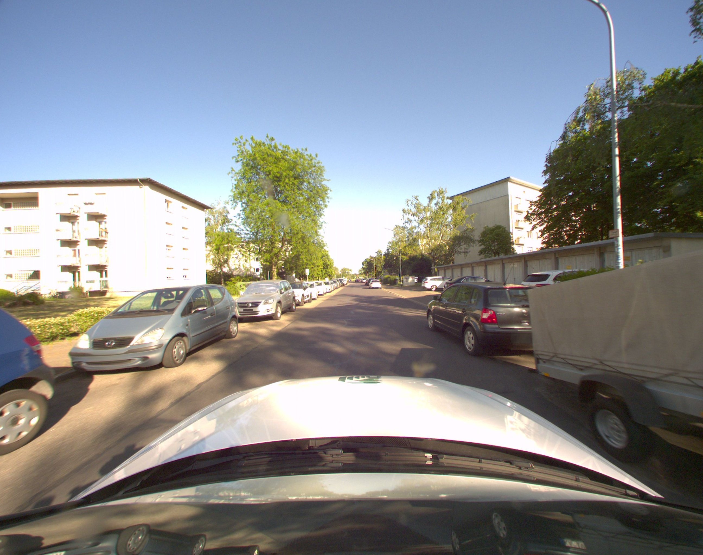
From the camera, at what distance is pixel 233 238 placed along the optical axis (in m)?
38.0

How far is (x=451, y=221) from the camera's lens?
39.6m

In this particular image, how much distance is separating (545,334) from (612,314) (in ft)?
3.24

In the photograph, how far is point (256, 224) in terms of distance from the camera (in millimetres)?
40327

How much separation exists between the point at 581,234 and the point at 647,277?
34.5 meters

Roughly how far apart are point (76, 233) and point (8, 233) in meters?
9.83

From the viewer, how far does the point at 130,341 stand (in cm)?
464

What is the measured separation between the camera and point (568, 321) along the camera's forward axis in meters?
2.94

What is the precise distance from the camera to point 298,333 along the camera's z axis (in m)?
7.53

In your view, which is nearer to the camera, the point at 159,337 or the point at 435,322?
the point at 159,337

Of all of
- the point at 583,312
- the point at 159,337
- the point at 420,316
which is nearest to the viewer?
the point at 583,312

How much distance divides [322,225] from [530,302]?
122 feet

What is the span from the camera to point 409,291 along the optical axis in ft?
91.7

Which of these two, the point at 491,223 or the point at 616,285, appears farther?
the point at 491,223

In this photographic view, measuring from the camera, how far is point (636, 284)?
2209 millimetres

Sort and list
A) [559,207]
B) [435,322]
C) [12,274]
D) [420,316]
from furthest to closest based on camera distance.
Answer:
[12,274], [559,207], [420,316], [435,322]

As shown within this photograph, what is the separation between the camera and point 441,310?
6710 millimetres

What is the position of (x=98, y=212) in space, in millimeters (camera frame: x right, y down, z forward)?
(-27675, -6729, 28220)

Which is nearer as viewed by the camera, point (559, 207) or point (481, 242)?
point (559, 207)

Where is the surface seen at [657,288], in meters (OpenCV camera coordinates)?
(2.34, 0.10, 2.05)

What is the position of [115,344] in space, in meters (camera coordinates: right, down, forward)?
(-4.20, 1.18, 4.59)

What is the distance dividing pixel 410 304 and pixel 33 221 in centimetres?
4459

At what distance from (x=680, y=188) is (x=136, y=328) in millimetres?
28138
